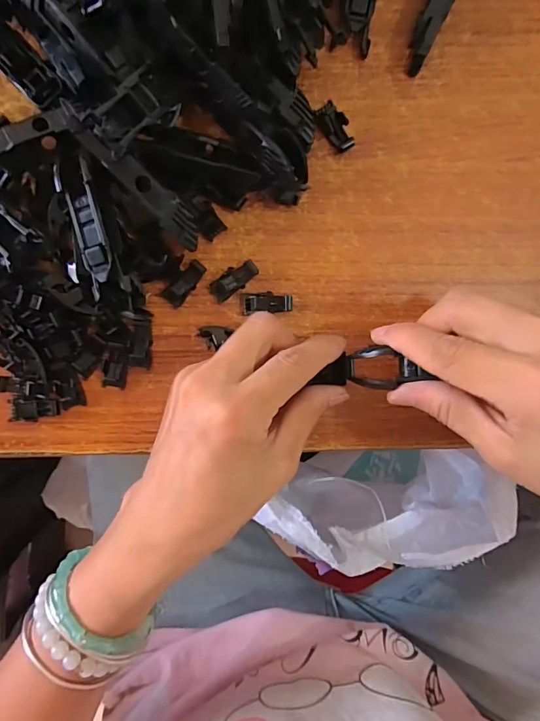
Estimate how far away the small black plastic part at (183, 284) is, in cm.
23.0
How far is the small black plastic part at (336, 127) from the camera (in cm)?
22.8
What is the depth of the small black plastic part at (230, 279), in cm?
23.1
